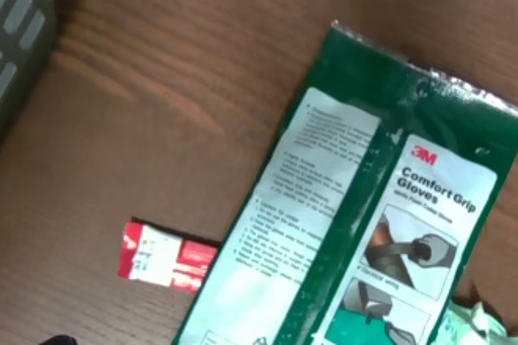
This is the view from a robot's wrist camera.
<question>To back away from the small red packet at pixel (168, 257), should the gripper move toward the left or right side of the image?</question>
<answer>right</answer>
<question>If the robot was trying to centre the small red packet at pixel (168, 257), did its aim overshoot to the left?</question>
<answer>no</answer>
